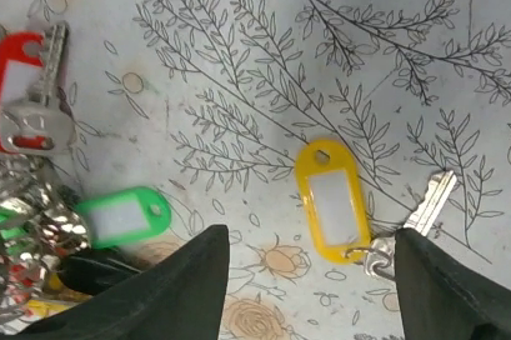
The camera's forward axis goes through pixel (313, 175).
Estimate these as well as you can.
Operator: Output the position of the key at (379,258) relative to the camera: x, y, z in meters, axes x right, y down, z forward.
Robot: [0.025, 0.032, 0.189]
Operator: Roughly where is the glossy plastic tag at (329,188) relative to the camera, in meters? Use x right, y down, z forward for the axes and give x, y, z.
Robot: [0.006, 0.005, 0.181]
